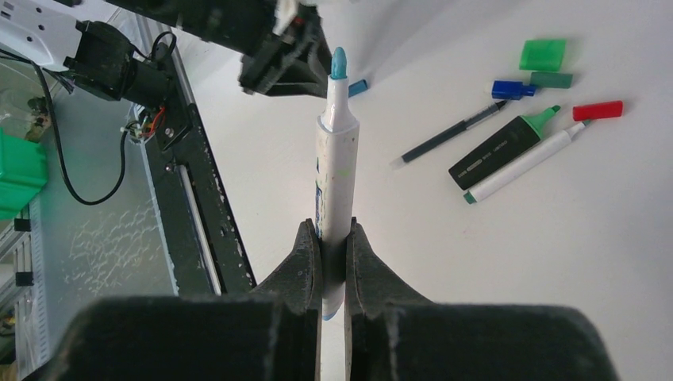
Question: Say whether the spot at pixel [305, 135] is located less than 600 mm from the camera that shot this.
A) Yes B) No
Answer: A

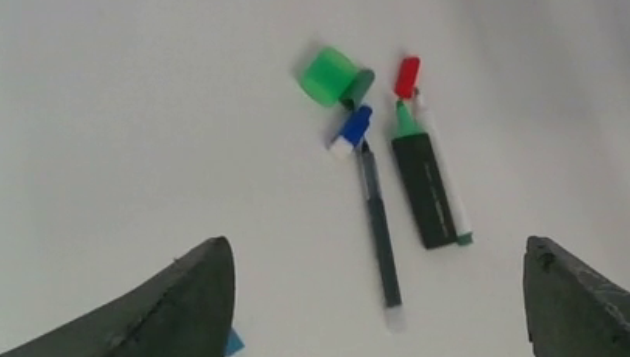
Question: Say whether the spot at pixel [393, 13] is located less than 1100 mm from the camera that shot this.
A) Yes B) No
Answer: A

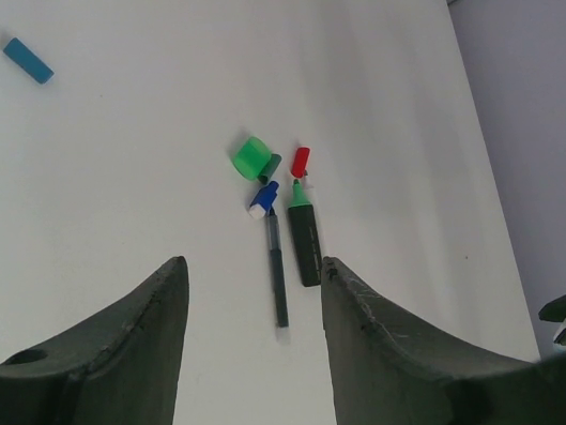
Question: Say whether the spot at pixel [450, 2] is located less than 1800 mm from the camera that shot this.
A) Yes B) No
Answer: A

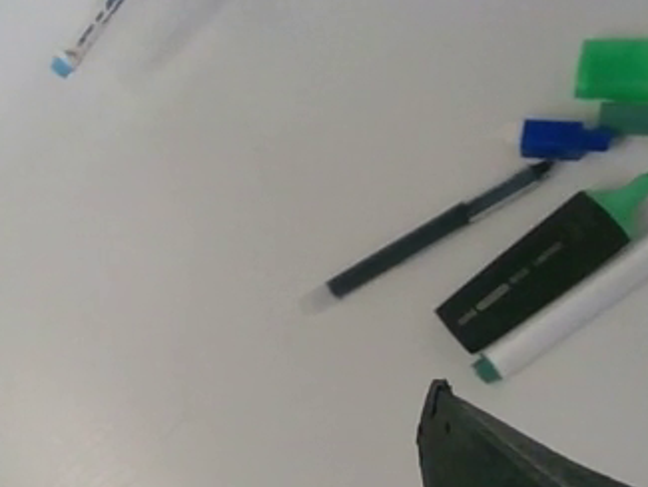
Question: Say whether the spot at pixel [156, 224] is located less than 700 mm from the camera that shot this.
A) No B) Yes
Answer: B

